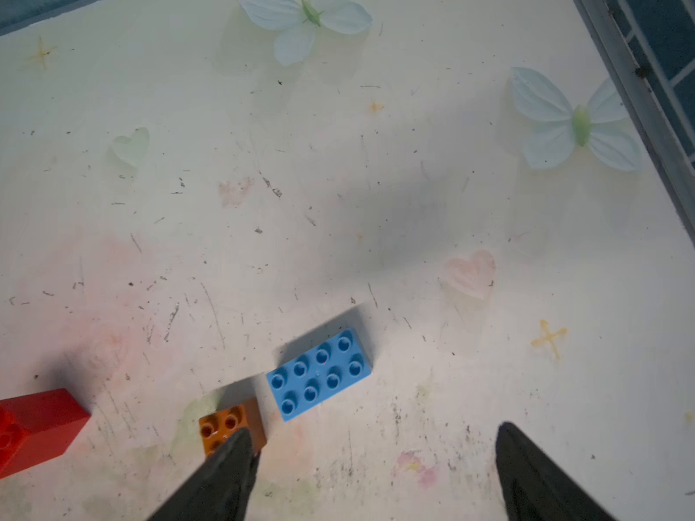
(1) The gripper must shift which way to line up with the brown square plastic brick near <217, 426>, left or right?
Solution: left
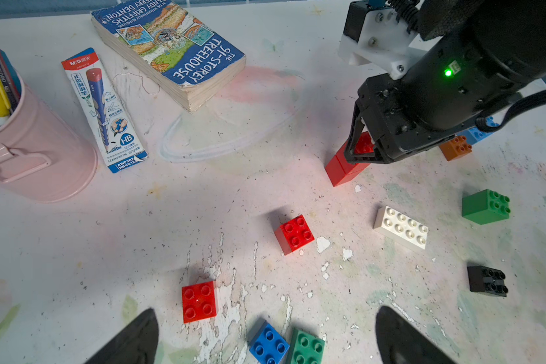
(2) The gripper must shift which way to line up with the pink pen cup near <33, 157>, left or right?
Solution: left
